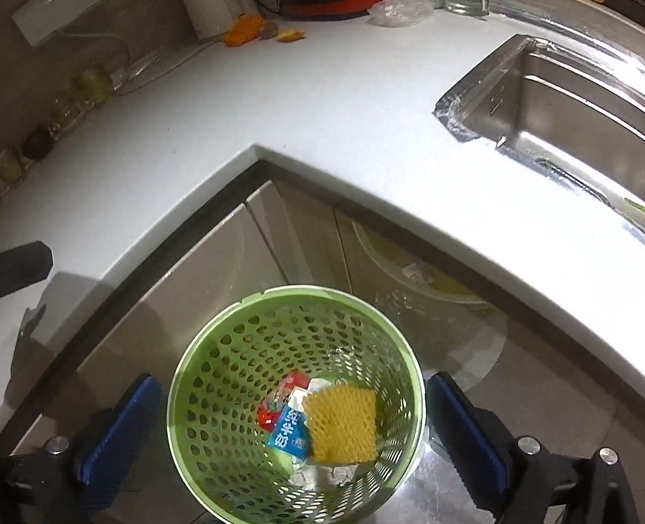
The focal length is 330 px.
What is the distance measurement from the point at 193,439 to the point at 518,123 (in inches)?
27.42

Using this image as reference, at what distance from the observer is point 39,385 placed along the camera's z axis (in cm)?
19.7

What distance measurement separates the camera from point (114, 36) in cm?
49.6

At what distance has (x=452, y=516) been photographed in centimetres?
67.0

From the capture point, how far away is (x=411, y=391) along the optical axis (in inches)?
11.26

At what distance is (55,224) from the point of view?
11.51 inches

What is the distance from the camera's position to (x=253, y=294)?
39.9cm

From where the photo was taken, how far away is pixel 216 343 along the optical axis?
0.36m

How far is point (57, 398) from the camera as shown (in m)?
0.22

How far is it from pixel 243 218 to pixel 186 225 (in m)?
0.07

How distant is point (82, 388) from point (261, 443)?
31.8cm

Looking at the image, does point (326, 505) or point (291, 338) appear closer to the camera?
point (326, 505)

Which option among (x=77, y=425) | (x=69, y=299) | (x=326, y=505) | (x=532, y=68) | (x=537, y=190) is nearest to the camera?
(x=537, y=190)

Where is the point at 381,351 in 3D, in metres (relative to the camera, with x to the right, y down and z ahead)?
(0.068, 0.101, 0.362)

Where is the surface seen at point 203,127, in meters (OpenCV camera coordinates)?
(-0.123, -0.145, 0.315)

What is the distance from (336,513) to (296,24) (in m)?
0.75

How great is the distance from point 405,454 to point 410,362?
0.09 meters

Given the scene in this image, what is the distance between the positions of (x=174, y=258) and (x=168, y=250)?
0.02 m

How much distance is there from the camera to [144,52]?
57.9 centimetres

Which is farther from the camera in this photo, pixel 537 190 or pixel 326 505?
pixel 326 505

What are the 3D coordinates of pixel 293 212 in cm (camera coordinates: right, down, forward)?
(-3.1, -5.4, 35.5)

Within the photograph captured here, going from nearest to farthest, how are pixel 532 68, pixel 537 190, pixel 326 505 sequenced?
pixel 537 190 → pixel 326 505 → pixel 532 68

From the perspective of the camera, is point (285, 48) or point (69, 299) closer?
point (69, 299)
